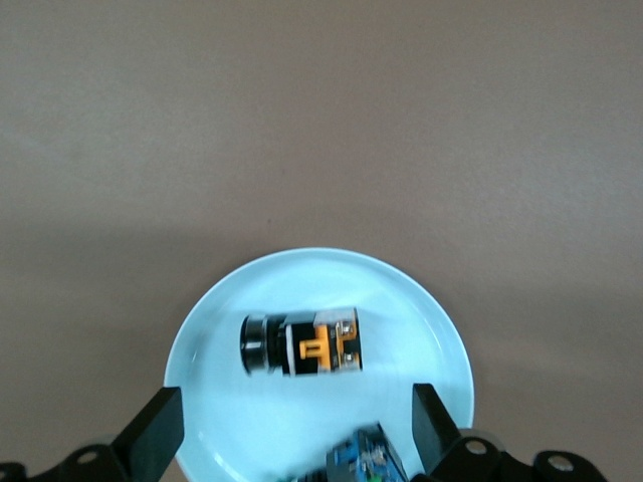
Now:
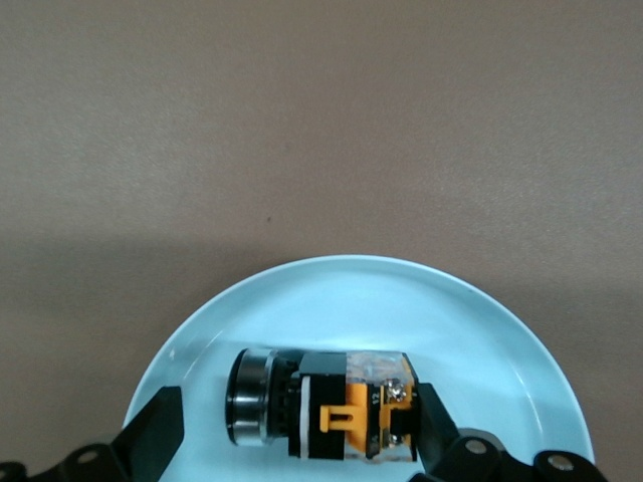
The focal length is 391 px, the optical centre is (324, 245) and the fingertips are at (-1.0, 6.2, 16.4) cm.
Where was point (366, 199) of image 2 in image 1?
[336, 210]
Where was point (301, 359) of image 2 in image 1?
[286, 317]
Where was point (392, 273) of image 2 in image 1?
[349, 260]
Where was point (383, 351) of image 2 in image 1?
[341, 309]
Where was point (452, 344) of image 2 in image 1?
[387, 306]
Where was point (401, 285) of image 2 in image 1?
[355, 268]
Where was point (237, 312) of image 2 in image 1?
[243, 287]
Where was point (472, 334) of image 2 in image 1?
[401, 300]
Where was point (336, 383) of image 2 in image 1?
[308, 327]
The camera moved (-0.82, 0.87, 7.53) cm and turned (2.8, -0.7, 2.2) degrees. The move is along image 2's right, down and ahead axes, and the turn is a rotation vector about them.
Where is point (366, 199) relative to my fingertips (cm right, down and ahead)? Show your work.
Same point in image 1: (336, 210)
Lens distortion: small
Without the rotation = (336, 210) rotated by (-2.8, 0.7, -2.2) degrees = (340, 229)
Shift in y = 229 − 199 = 30 px
Pixels from centre = 229 − 245 = -16 px
Depth = (focal length × move down − pixels from centre × move ahead) / shift = (391 × 0.87 − (-16) × 7.53) / 30 = (340.17 − (-120.48)) / 30 = 460.65 / 30 = 15.4 cm
Right of the camera = (x − centre x) × depth / focal length = (366 − 324) × 15.4 / 391 = 1.7 cm
Down from the camera = (y − centre y) × depth / focal length = (199 − 245) × 15.4 / 391 = -1.8 cm
Offset = (right, down, depth) − fingertips = (1.7, -1.8, 15.4) − (-1.0, 6.2, 16.4) = (2.7, -8.0, -1.0) cm
Is that point where the fingertips would close? no
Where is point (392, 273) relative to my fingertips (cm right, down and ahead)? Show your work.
Same point in image 1: (349, 260)
Lens distortion: small
Without the rotation = (349, 260) rotated by (-2.8, 0.7, -2.2) degrees = (355, 278)
Shift in x = 355 − 392 = -37 px
Pixels from centre = 355 − 324 = 31 px
Depth = (focal length × move right − pixels from centre × move ahead) / shift = (391 × (-0.82) − 31 × 7.53) / (-37) = (-320.62 − 233.43) / (-37) = -554.05 / (-37) = 15.0 cm
Right of the camera = (x − centre x) × depth / focal length = (392 − 324) × 15.0 / 391 = 2.6 cm
Down from the camera = (y − centre y) × depth / focal length = (273 − 245) × 15.0 / 391 = 1.1 cm
Offset = (right, down, depth) − fingertips = (2.6, 1.1, 15.0) − (-1.0, 6.2, 16.4) = (3.6, -5.1, -1.4) cm
Is that point where the fingertips would close? no
